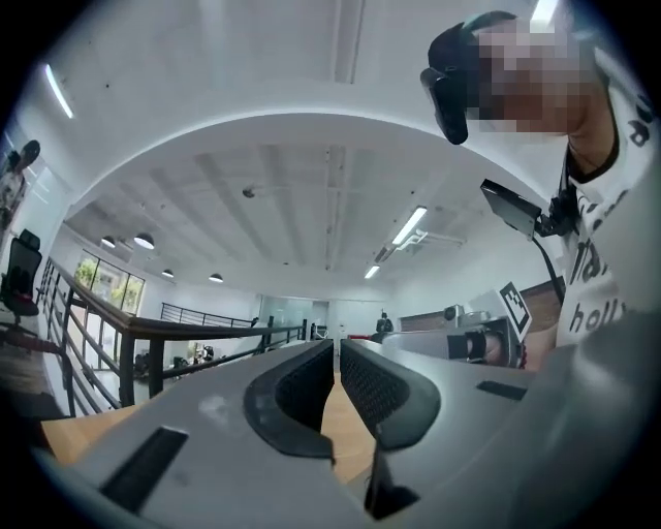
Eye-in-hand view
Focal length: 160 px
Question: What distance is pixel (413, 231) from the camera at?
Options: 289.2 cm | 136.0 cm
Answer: 289.2 cm

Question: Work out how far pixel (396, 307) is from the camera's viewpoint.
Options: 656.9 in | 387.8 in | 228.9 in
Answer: 228.9 in

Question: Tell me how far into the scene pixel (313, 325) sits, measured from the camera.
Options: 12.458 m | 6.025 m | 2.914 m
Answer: 6.025 m

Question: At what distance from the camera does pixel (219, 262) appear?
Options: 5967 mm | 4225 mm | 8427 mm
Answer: 5967 mm

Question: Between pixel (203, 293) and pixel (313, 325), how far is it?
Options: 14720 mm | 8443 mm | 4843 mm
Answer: 4843 mm

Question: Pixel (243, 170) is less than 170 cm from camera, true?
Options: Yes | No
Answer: No

